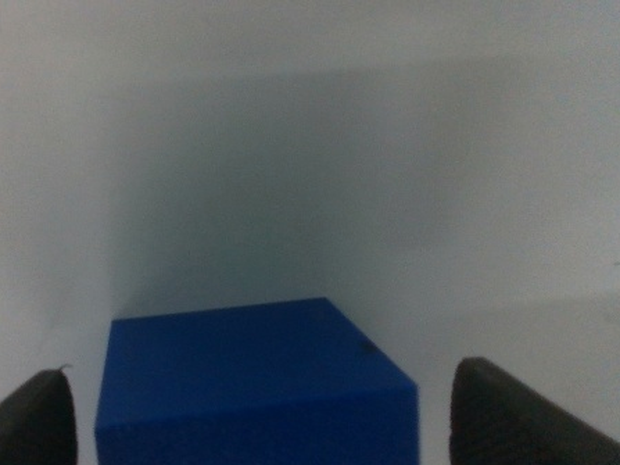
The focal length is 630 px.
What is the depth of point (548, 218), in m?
0.149
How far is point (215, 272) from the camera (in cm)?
13.9
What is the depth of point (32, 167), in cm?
13.1
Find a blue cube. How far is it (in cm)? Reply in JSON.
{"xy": [260, 404], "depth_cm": 10.1}
